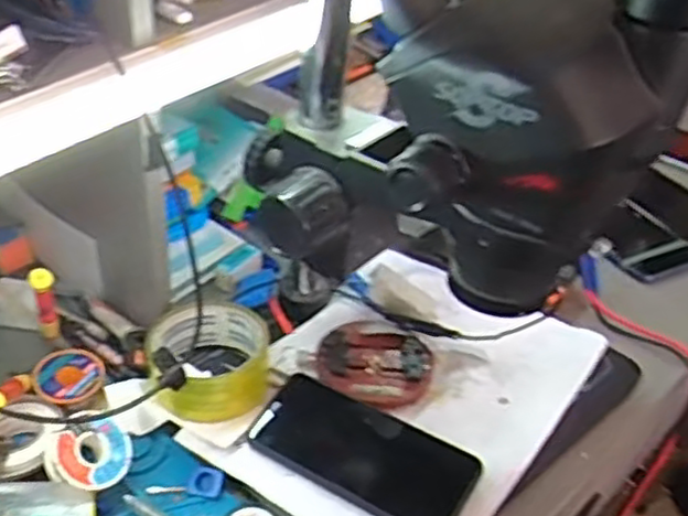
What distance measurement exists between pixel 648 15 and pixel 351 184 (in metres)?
0.193

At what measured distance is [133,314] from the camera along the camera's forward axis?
60.7 cm

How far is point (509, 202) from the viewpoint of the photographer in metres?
0.432

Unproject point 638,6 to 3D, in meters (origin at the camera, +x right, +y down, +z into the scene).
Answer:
(0.125, -0.107, 0.383)

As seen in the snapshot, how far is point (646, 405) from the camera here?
64.8 centimetres

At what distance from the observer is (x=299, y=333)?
613 mm

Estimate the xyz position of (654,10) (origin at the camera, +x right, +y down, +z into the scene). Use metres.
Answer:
(0.130, -0.104, 0.379)

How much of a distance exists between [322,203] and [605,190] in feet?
0.530

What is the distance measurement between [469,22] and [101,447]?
34.3cm

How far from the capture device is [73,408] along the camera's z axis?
54.9 centimetres

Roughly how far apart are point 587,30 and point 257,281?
0.382 m

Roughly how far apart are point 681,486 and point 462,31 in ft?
5.047

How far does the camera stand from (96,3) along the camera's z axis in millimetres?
452

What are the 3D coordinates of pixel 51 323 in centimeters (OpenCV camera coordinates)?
(-21.9, 4.8, 53.2)

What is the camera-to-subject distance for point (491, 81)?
0.386 meters

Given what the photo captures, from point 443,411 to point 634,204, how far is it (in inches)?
14.68

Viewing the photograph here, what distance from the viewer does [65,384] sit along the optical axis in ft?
1.773

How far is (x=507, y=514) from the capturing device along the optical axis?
20.81 inches
